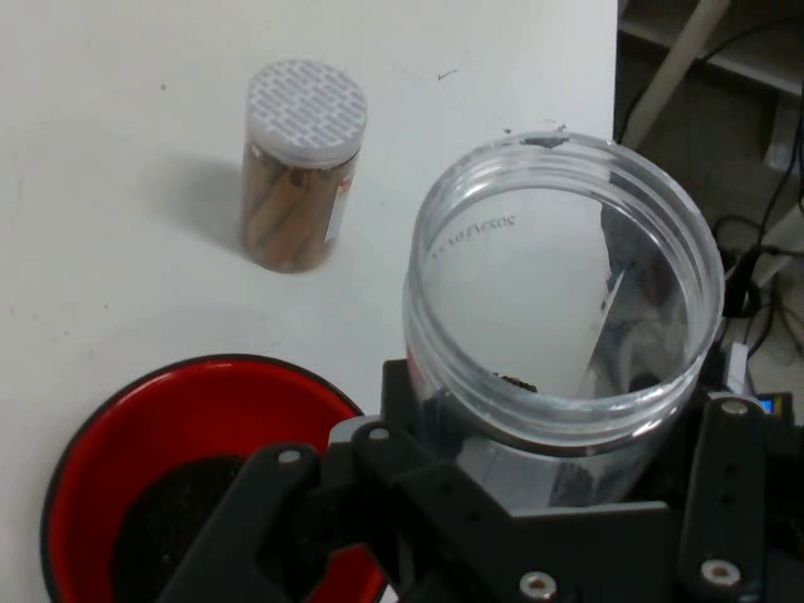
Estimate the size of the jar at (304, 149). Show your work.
Real size ≈ 12.9 cm
Edge pixels: (298, 270), (309, 60)
Size in the image = √((309 - 298)² + (270 - 60)²) = 210 px
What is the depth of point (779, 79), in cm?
128.1
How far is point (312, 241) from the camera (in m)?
0.457
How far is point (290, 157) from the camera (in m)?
0.389
